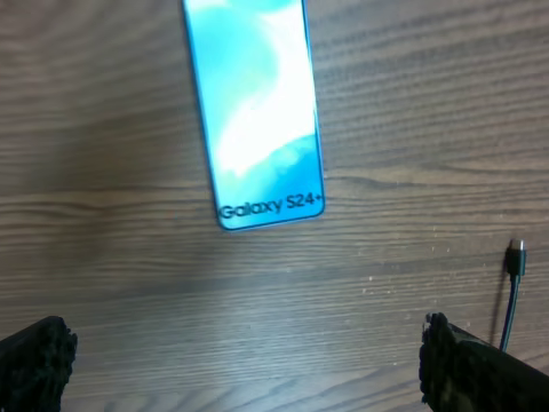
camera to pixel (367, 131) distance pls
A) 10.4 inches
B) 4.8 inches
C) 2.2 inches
A

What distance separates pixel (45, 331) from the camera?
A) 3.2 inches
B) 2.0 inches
A

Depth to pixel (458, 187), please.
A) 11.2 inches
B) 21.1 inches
A

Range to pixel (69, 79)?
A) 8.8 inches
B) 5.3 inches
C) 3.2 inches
A

